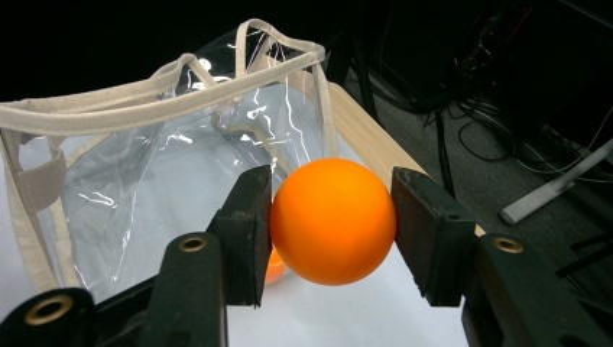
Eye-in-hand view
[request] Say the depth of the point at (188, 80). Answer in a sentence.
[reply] In this image, the depth of the point at (188, 80) is roughly 312 mm.
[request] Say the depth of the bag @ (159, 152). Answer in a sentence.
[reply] In this image, the depth of the bag @ (159, 152) is roughly 390 mm.
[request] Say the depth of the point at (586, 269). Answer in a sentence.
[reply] In this image, the depth of the point at (586, 269) is roughly 1185 mm.
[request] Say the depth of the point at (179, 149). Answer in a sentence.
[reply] In this image, the depth of the point at (179, 149) is roughly 399 mm.
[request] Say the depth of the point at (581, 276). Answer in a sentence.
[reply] In this image, the depth of the point at (581, 276) is roughly 1164 mm.
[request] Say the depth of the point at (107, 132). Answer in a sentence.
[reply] In this image, the depth of the point at (107, 132) is roughly 143 mm.
